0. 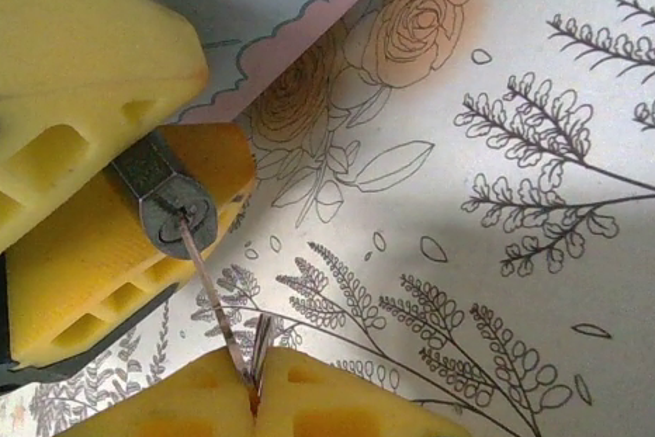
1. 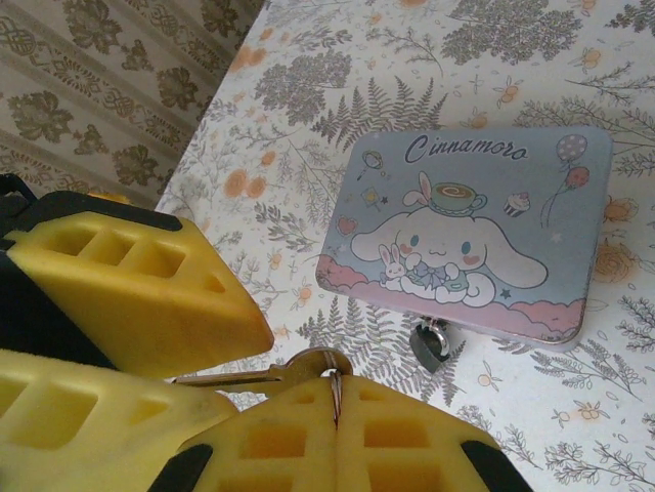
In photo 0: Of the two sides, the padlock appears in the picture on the left.
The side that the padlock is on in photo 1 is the right.
